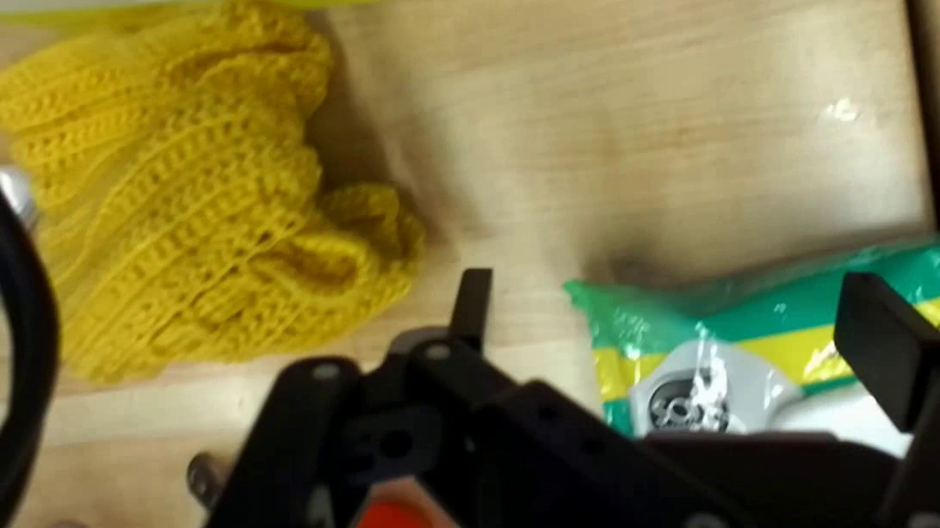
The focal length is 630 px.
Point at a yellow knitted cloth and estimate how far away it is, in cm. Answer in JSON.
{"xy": [207, 211], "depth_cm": 24.1}
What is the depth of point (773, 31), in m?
0.273
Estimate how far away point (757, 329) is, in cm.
23.2
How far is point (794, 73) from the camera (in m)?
0.273
